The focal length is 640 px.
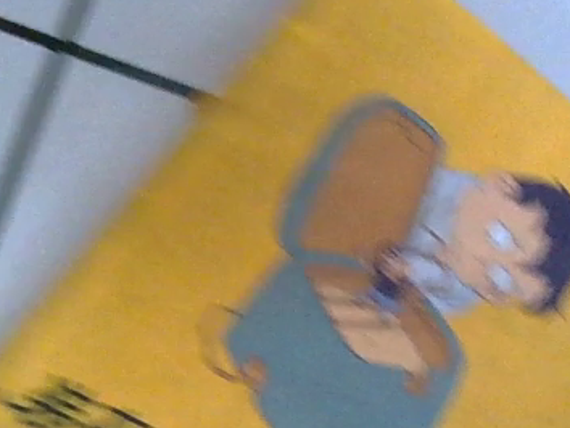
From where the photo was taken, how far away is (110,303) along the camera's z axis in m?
0.162

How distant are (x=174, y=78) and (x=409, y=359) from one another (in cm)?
10.3

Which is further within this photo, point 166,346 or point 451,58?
point 451,58

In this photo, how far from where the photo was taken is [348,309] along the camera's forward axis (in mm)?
169

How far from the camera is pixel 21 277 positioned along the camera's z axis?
170 millimetres

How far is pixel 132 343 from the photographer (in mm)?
160

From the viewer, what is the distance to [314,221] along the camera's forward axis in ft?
0.565

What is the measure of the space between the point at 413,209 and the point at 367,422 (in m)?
0.059

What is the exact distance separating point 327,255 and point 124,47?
0.270 feet

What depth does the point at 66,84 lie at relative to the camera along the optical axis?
0.180m

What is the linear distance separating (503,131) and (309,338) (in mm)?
83

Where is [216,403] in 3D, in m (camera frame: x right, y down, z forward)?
(-0.017, 0.048, 0.161)

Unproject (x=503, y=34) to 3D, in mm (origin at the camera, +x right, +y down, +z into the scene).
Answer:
(70, -57, 204)

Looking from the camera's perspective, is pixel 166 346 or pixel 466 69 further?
pixel 466 69

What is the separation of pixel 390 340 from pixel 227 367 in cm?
4.4

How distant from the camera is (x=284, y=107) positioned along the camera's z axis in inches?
7.03

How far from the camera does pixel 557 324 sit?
0.596 ft

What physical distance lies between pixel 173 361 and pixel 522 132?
119mm

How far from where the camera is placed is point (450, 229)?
0.178 m

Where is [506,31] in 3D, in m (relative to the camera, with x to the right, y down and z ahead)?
(0.071, -0.058, 0.205)

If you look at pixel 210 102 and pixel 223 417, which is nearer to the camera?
pixel 223 417
